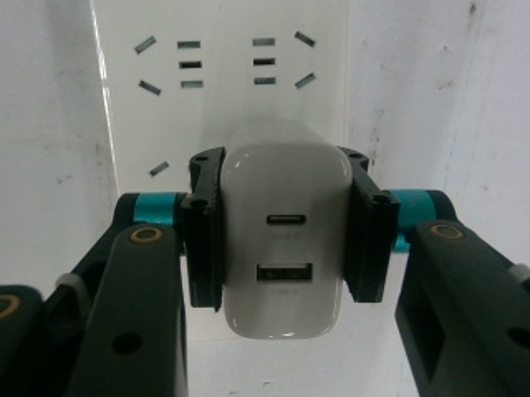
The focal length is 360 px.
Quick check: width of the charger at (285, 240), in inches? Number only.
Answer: 0.9
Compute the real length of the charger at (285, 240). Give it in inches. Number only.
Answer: 1.6
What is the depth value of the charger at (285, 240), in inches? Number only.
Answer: 2.7
